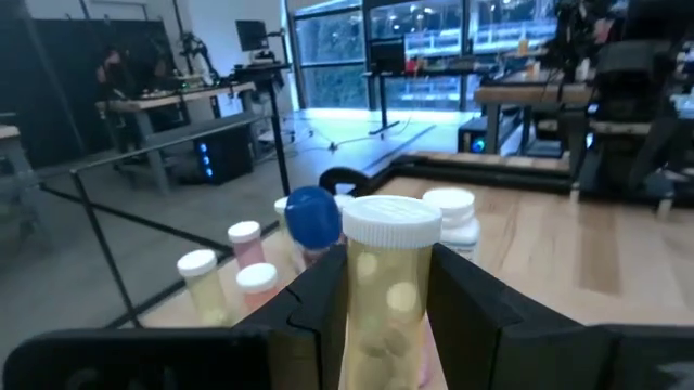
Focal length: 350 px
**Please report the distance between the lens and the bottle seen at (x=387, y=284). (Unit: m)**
About 0.09 m

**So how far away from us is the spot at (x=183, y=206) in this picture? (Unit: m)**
About 2.86 m

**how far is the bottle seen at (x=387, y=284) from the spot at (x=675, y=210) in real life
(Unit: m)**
About 0.58 m

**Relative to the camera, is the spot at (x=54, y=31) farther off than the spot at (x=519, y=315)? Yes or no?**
Yes

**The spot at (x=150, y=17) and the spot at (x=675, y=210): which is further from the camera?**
The spot at (x=150, y=17)

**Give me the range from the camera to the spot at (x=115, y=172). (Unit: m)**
About 3.90 m

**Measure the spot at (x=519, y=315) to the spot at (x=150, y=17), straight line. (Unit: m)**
About 4.69 m

